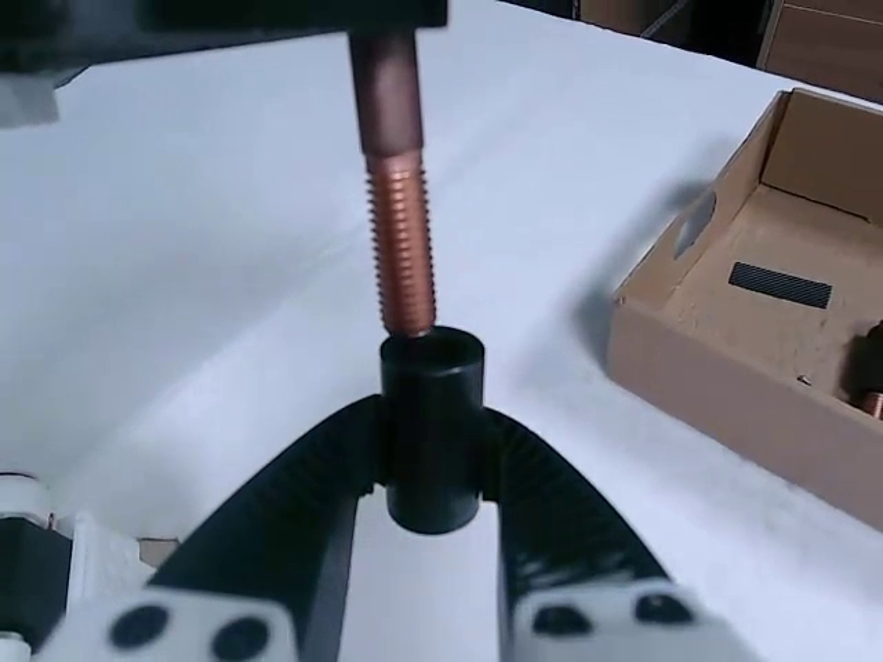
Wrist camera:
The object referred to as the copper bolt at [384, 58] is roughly 55 mm long.
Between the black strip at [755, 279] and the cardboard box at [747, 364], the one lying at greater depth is the black strip.
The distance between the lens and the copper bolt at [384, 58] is 100 mm.
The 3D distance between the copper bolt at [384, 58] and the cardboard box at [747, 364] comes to 213 mm.
